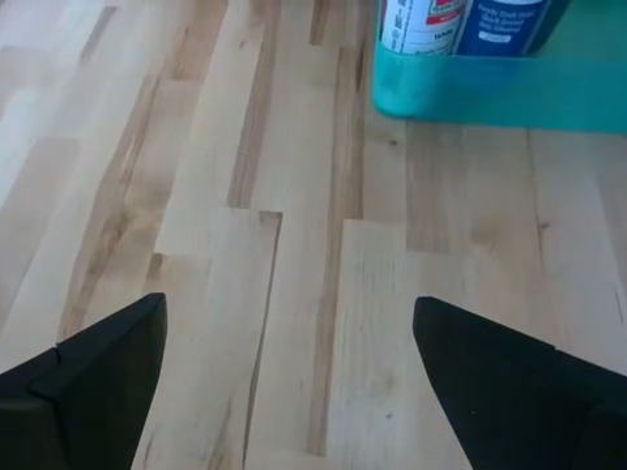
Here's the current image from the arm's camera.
end effector to the tray near (511, 92) axial = 9 inches
end effector lateral offset to the tray near (511, 92) = 7 inches right
